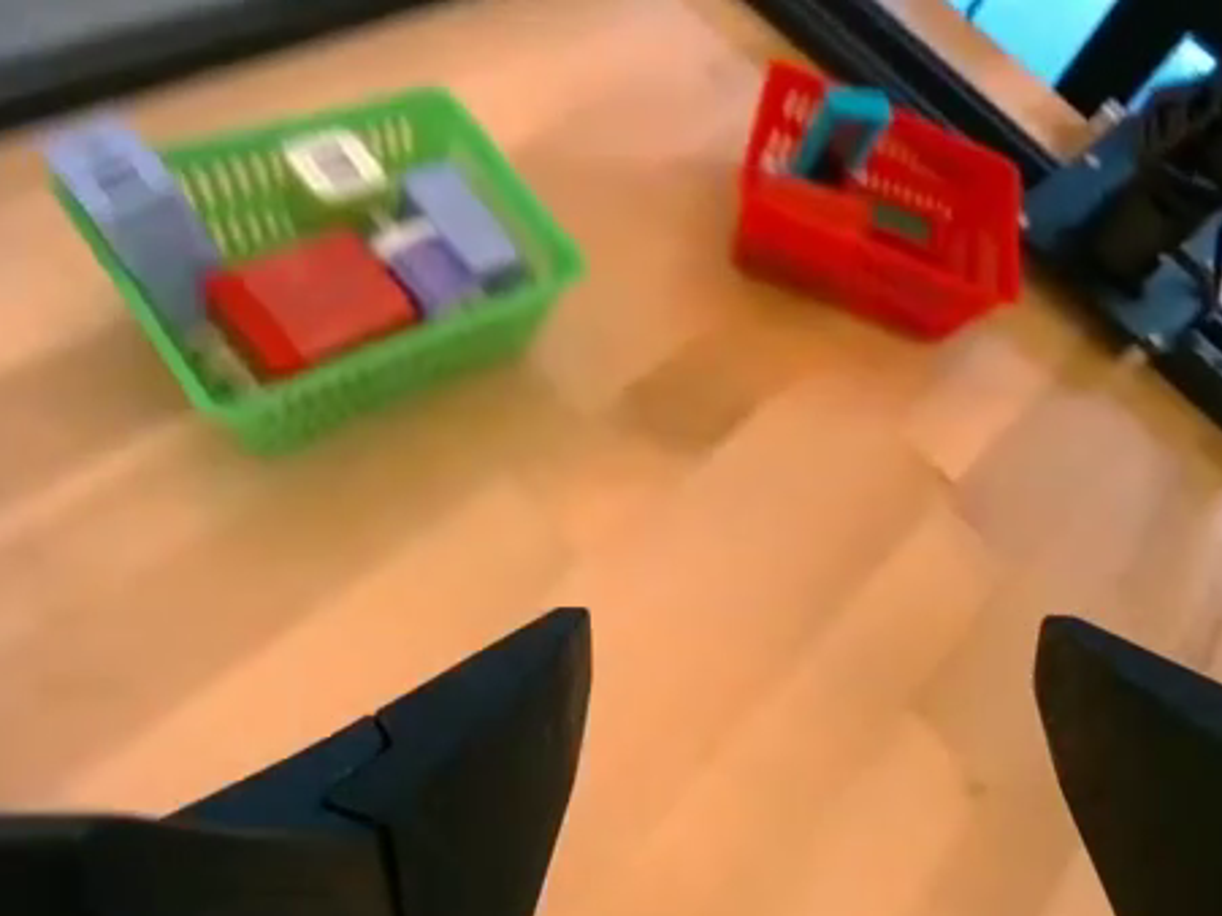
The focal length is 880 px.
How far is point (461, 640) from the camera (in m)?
0.33
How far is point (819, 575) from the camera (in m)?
0.39
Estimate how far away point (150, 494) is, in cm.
31.1
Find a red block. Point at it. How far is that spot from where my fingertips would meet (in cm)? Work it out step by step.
Where the fingertips would meet: pixel (810, 649), depth ≈ 11.0 cm
Red block: pixel (299, 294), depth ≈ 30.4 cm
Forward = object depth − fingertip depth = 30.4 − 11.0 = 19.4 cm
Right of the fingertips ≈ -16.0 cm
Down from the fingertips ≈ -9.0 cm
Distance = √(forward² + right² + down²) = √(19.4² + (-16.0)² + (-9.0)²) = 26.7 cm
